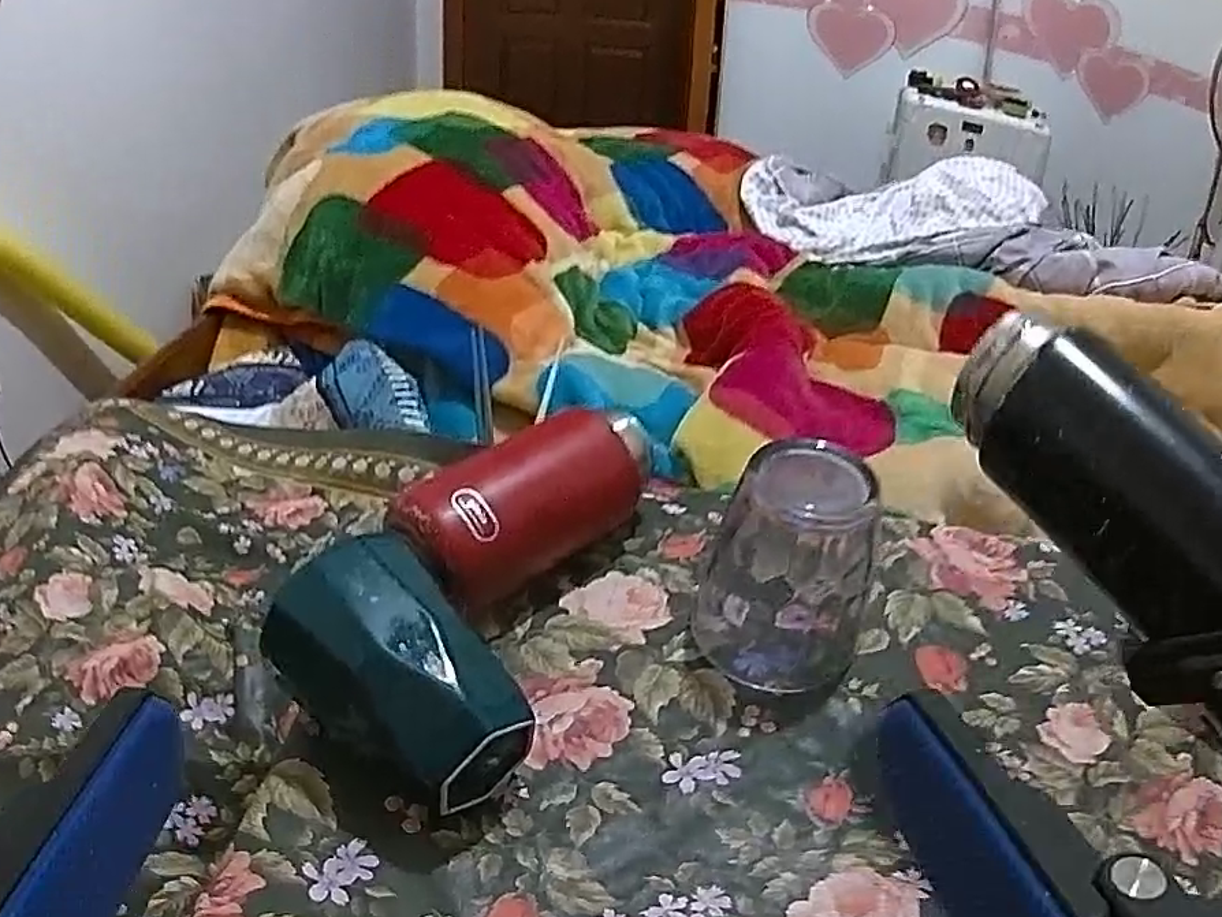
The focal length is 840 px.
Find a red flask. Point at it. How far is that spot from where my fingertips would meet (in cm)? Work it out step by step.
Where the fingertips would meet: at (526, 678), depth ≈ 13.1 cm
Red flask: at (552, 488), depth ≈ 36.2 cm
Forward = object depth − fingertip depth = 36.2 − 13.1 = 23.1 cm
Right of the fingertips ≈ 1.1 cm
Down from the fingertips ≈ -2.2 cm
Total distance = √(forward² + right² + down²) = √(23.1² + 1.1² + (-2.2)²) = 23.2 cm
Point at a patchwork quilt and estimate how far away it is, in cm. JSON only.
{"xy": [454, 230], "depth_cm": 76.2}
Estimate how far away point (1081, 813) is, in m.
0.260
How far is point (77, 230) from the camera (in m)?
1.332
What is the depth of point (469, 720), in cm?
25.9
